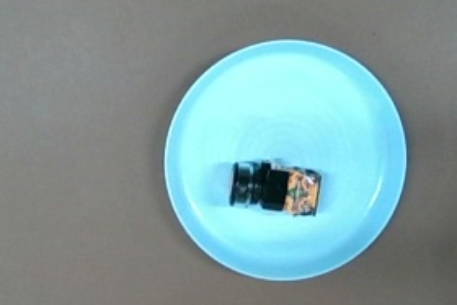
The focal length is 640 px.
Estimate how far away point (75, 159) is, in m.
0.51
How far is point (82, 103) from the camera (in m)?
0.50
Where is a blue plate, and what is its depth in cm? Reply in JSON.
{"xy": [289, 101], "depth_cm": 49.0}
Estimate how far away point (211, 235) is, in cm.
51.0
